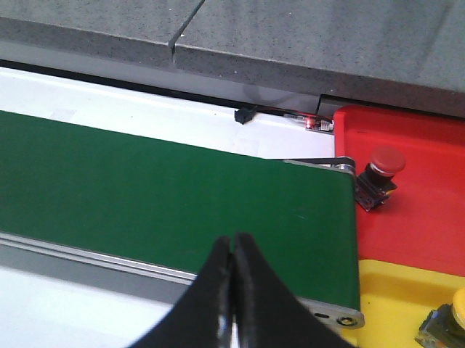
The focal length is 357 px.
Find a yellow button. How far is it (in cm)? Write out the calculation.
Position in the image: (456, 312)
Endpoints: (458, 290), (458, 323)
Apparent span = 323 - 290 = 33 px
Physical span ≈ 2.6 cm
Depth = focal length * physical span / apparent span = 357 * 2.6 / 33 = 28.1 cm
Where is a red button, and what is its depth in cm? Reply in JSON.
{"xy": [383, 167], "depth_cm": 38.7}
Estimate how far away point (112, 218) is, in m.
0.328
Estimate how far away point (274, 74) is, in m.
0.500
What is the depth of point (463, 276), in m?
0.354
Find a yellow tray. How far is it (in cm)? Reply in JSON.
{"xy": [395, 304], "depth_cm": 35.8}
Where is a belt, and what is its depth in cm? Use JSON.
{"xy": [167, 196], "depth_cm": 35.0}
